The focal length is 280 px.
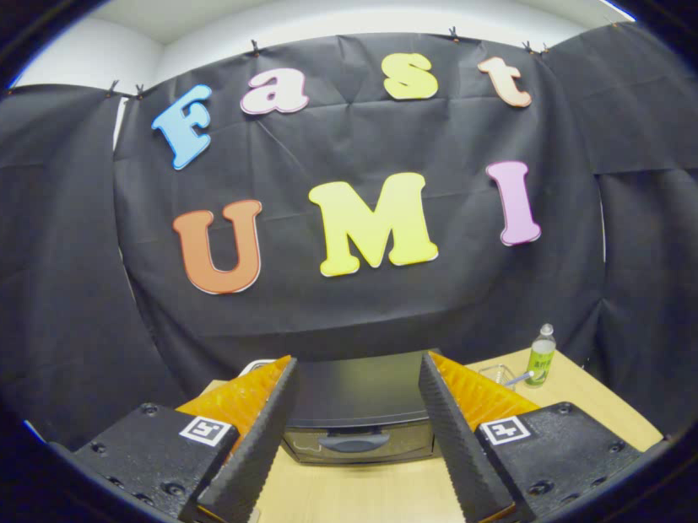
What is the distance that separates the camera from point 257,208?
2.580ft

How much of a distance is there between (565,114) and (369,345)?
4.090 ft

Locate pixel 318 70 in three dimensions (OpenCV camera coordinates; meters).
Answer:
(-0.118, -0.778, 0.753)

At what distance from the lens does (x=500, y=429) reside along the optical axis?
6.0 cm

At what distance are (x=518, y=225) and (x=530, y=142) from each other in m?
0.365

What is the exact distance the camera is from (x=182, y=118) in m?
0.761

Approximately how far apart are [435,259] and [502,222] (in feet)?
0.872

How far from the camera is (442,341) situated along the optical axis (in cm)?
79.0

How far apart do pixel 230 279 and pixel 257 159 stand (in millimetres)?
436

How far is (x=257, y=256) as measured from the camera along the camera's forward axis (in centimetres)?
78.8

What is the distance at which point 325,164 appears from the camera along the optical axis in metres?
0.791

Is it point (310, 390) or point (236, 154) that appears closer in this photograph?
point (310, 390)

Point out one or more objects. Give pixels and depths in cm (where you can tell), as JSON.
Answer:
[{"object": "small plastic bottle", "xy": [539, 356], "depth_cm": 47.3}, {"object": "curved door handle", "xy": [354, 441], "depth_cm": 32.2}, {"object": "small clear glass container", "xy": [495, 376]}, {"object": "wooden table", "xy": [354, 498]}]

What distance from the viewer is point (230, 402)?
9.1cm

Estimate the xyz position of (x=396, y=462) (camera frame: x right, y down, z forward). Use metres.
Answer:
(0.082, 0.431, 0.376)

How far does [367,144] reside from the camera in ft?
2.577

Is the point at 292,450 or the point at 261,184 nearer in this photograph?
the point at 292,450
